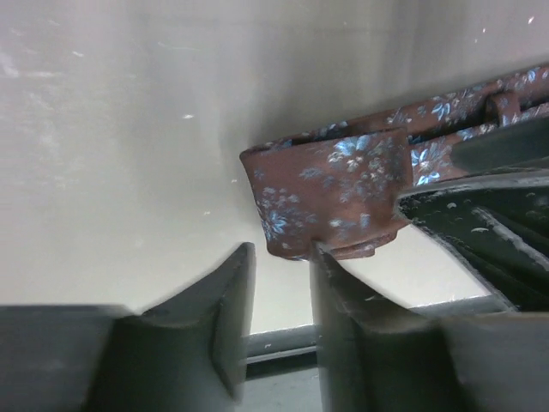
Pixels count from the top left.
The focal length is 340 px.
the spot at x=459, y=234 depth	126 millimetres.
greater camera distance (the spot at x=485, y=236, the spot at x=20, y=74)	The spot at x=20, y=74.
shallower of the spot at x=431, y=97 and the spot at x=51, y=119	The spot at x=51, y=119.
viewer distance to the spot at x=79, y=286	181 millimetres.
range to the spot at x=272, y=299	217 millimetres.
